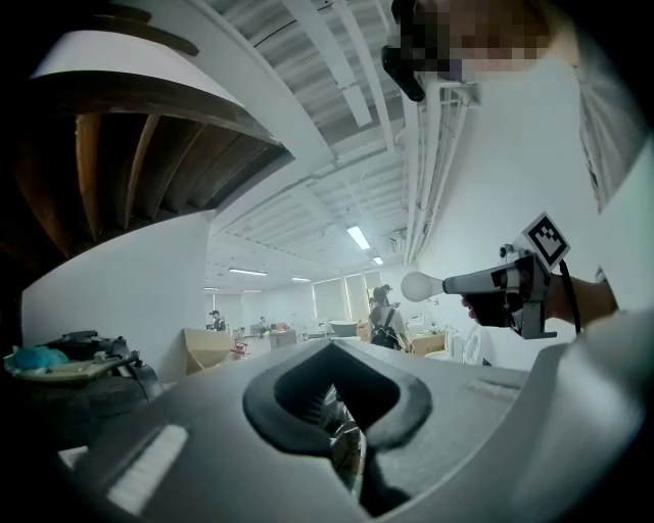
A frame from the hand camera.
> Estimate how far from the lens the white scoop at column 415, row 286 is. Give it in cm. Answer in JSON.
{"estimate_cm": 22.1}
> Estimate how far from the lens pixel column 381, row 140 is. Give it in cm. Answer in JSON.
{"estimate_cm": 103.6}
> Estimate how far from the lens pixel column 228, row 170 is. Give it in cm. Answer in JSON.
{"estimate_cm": 103.7}
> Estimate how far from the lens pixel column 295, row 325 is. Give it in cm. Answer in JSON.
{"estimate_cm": 508.2}
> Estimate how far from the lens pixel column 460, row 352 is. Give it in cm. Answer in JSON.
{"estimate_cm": 163.2}
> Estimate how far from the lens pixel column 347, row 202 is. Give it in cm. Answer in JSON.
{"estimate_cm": 214.9}
